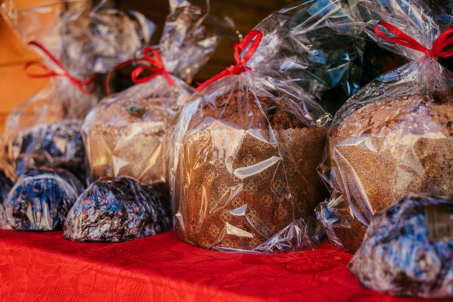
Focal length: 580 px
From end to end, how long is the ribbon loop at [237, 58]? Tell me briefly.

3.5 inches end to end.

Could you figure out which of the ribbon loop at [237, 58] and the red satin ribbon at [65, 72] is farther away? Tell me briefly.

I'd go with the red satin ribbon.

Range to the dark foil wrapped cake at [117, 212]? Tell me briefly.

Estimated at 23.4 inches.

